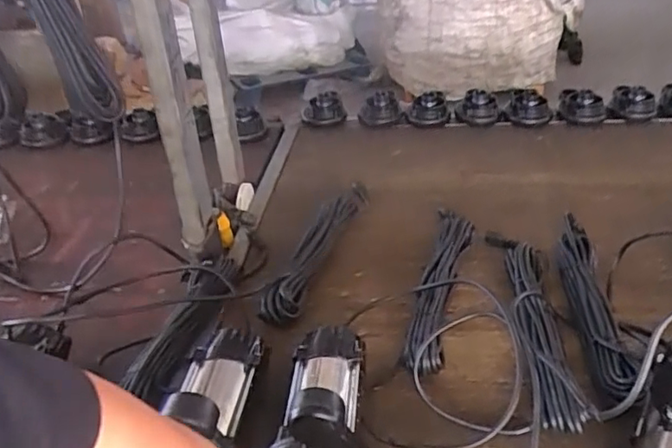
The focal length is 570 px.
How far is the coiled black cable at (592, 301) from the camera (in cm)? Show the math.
Edges: (560, 235), (628, 395)
True size ≈ 26.0 cm
Apparent size = √((628 − 560)² + (395 − 235)²) = 174 px
Distance from the camera = focal length × true size / apparent size = 570 × 26.0 / 174 = 85.2 cm
